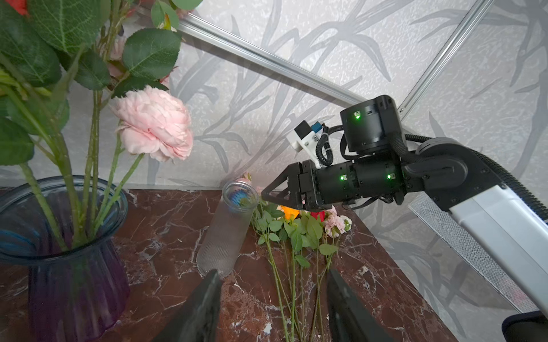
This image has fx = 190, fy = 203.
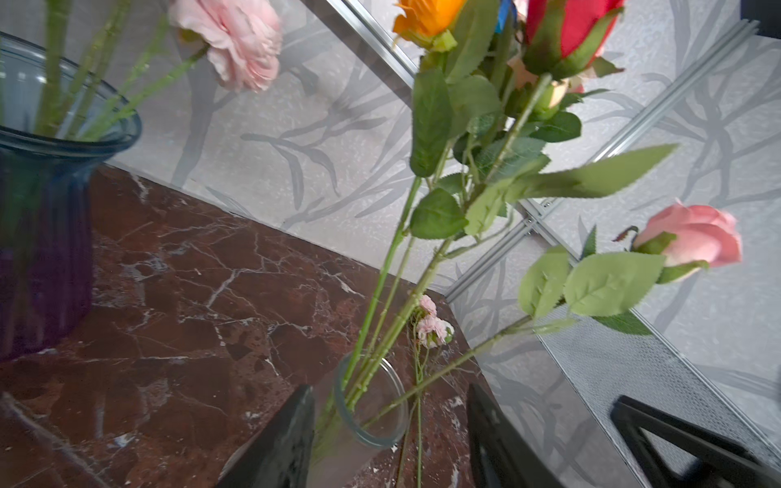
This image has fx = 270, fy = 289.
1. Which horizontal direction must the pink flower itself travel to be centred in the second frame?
Left
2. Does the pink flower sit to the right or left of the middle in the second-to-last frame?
Left
